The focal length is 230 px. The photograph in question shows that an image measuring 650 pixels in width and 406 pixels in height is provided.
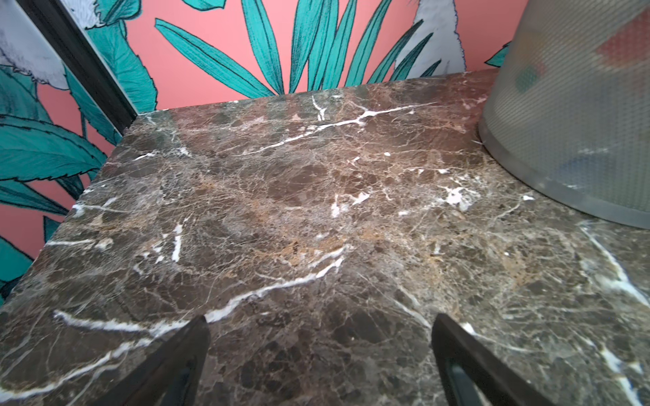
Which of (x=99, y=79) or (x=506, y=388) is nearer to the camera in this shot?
(x=506, y=388)

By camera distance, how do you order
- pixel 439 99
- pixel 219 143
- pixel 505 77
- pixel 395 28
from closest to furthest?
pixel 505 77
pixel 219 143
pixel 439 99
pixel 395 28

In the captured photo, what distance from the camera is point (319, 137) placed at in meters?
0.30

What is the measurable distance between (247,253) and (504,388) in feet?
0.58

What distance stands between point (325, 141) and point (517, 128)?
19.5 cm

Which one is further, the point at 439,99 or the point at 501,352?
the point at 439,99

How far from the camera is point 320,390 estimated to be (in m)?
0.14

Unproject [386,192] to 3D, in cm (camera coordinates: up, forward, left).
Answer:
(0.3, 23.1, -6.8)

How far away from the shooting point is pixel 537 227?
0.20 meters

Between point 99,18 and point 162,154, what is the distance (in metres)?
0.21

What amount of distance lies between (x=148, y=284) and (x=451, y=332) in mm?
216

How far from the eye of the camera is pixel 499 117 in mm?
236

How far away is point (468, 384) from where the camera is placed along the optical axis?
80 millimetres

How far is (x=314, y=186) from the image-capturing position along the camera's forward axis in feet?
0.80

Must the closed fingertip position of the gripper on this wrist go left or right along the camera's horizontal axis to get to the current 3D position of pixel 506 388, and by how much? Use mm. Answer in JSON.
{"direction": "right", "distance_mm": 50}

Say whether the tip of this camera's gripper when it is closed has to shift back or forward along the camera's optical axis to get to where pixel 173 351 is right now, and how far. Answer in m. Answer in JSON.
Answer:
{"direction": "back", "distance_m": 0.021}

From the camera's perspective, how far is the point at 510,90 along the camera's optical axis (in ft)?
0.73

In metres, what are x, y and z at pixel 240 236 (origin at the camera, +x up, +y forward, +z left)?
(-0.035, 0.210, 0.072)

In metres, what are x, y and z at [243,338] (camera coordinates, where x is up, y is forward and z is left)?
(-0.092, 0.157, 0.052)

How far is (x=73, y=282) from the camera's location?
0.19m

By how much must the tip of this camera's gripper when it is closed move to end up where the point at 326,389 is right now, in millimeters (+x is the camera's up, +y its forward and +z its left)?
(-58, 43, -6)

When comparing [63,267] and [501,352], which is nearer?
[501,352]

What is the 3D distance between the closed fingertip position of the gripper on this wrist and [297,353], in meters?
0.07

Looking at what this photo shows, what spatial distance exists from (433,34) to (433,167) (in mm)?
269

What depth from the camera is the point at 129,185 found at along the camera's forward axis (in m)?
0.26

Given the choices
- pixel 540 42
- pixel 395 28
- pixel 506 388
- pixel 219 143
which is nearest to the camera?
pixel 506 388

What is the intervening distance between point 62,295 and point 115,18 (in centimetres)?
34.1
